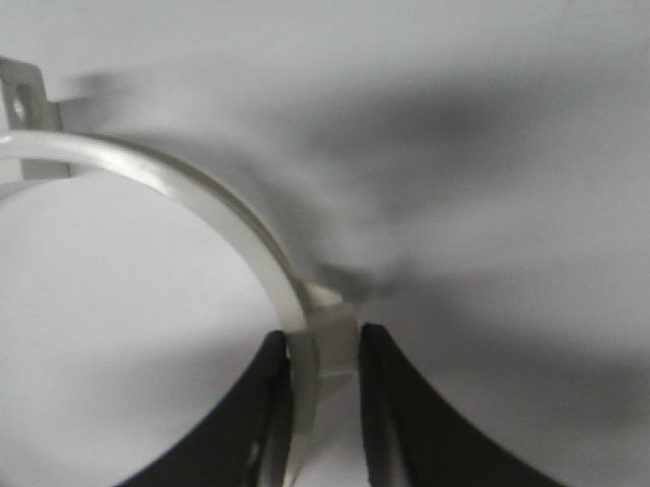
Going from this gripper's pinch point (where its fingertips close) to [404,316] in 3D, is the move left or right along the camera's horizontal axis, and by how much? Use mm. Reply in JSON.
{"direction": "right", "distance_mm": 21}

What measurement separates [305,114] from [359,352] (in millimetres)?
65

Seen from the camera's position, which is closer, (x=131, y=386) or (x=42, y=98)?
(x=42, y=98)

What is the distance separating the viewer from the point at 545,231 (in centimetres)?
13.9

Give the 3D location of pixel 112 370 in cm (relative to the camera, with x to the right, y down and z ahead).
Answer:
(-6.2, 4.1, 14.8)

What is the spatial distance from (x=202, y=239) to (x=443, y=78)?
80mm

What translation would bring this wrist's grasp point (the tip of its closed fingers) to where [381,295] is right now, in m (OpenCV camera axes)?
(0.014, -0.014, 0.026)

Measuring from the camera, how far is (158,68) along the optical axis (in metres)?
0.137

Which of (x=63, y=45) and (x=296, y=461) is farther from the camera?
(x=63, y=45)

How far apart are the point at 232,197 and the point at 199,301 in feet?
0.135

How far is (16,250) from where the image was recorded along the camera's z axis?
0.145m

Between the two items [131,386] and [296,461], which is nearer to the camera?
[296,461]

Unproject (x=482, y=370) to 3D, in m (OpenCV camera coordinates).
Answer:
(0.046, 0.040, 0.145)

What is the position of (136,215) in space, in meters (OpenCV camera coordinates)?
(-0.052, -0.005, 0.142)

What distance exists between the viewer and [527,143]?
0.448 feet

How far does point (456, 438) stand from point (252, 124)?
0.319 ft

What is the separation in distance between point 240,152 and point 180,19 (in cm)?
3.8

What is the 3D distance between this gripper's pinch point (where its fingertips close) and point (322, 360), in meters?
0.004

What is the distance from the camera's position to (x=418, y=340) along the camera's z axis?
0.144 metres

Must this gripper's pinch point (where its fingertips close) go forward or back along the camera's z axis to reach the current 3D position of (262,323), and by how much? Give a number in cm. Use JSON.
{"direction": "forward", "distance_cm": 2.8}

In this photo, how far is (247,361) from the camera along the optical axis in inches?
5.77

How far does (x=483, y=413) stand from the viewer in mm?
146

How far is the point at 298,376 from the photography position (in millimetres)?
115

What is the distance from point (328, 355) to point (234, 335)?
3.7 centimetres

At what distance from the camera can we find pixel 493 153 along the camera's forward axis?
0.137 meters
